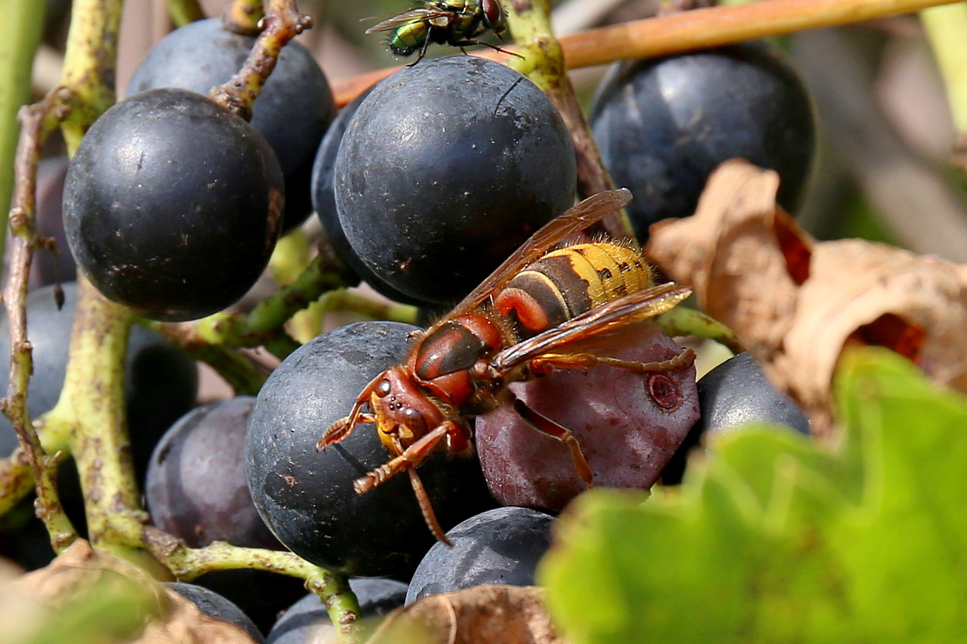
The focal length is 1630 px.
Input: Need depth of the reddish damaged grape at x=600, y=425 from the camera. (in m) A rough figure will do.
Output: approximately 0.12 m
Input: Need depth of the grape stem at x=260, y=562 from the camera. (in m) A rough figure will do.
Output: approximately 0.12 m
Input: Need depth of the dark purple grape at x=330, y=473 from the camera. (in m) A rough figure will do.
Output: approximately 0.12 m
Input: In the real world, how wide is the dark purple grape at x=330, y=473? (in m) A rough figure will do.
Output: approximately 0.02 m
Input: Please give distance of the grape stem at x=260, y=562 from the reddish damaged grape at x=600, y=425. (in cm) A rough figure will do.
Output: approximately 3 cm
